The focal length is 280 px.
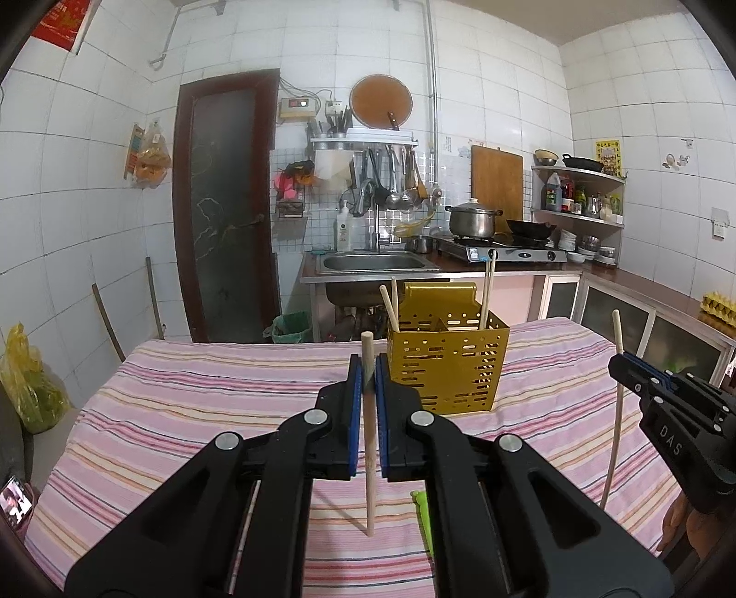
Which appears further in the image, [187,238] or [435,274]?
[187,238]

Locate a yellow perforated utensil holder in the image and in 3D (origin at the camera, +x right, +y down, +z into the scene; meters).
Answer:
[444,361], at (0.093, 0.083, 0.331)

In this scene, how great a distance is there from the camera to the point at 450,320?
0.399 meters

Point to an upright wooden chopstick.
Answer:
(369, 451)

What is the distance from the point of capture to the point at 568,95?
4.970 feet

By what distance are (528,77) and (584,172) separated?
2.953 ft

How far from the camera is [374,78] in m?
1.318

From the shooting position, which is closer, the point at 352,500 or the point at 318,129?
the point at 352,500

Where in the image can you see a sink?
(377, 262)

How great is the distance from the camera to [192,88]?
3.738 ft

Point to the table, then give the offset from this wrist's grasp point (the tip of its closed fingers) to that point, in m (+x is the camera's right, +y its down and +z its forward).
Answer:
(207, 391), offset (-0.246, 0.116, 0.237)

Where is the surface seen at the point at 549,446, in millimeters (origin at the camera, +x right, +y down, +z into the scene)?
(228, 193, 264)

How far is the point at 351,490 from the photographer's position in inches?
9.42

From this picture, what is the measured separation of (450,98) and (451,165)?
464 millimetres

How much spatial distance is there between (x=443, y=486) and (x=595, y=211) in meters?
2.118

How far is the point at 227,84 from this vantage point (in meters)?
1.189

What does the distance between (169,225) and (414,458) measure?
184.9cm

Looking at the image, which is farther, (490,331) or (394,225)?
(394,225)

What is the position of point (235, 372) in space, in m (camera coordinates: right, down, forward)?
(-0.221, 0.132, 0.427)

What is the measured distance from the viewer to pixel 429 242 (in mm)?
1584

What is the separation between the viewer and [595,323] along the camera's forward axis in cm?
123.4

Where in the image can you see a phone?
[16,502]
